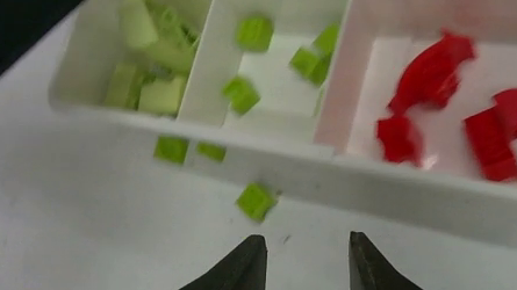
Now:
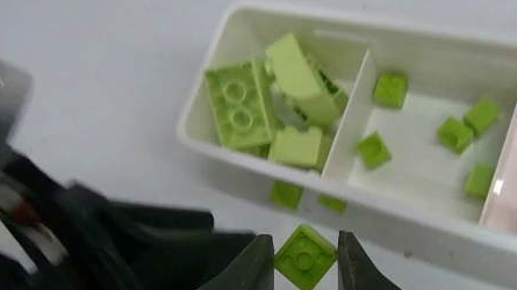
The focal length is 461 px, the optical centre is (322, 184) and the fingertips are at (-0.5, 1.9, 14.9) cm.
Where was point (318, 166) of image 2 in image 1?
[177, 111]
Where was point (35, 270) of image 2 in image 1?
out of view
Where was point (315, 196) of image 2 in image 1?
[194, 146]
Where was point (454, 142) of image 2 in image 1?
[306, 71]
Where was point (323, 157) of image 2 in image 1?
[180, 102]
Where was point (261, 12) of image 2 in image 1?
out of view
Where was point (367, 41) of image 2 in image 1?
out of view
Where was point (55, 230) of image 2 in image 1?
out of view
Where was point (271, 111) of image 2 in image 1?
[138, 68]
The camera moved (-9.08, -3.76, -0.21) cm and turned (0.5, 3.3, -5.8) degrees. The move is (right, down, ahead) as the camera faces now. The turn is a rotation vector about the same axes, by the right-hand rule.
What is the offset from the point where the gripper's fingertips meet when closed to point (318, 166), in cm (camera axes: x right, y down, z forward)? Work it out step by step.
In image 1: (177, 111)
Lens distortion: small
Without the rotation = (177, 111) rotated by (-0.5, -3.3, 5.8) degrees = (156, 98)
Disparity in x = 156 - 318 = -162 px
Pixels from centre = 156 - 322 = -166 px
Depth = (focal length × move right - pixels from centre × move ahead) / disparity = (461 × (-9.08) - (-166) × (-0.21)) / (-162) = (-4185.88 - 34.86) / (-162) = -4220.74 / (-162) = 26.1 cm
Right of the camera = (x - centre x) × depth / focal length = (318 - 322) × 26.1 / 461 = -0.2 cm
Down from the camera = (y - centre y) × depth / focal length = (166 - 184) × 26.1 / 461 = -1.0 cm
Offset = (right, down, depth) - fingertips = (-0.2, -1.0, 26.1) - (-0.5, 1.9, 14.9) = (0.3, -2.9, 11.2) cm
Would the fingertips close on that exact spot? no
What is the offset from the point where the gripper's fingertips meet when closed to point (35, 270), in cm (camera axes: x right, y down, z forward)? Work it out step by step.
In image 1: out of view, so can't triangulate
Depth ≈ 15.5 cm
Right of the camera ≈ -9.8 cm
Down from the camera ≈ 3.0 cm
Offset = (right, down, depth) - fingertips = (-9.8, 3.0, 15.5) - (-0.5, 1.9, 14.9) = (-9.3, 1.1, 0.6) cm
Would the fingertips close on that exact spot? no
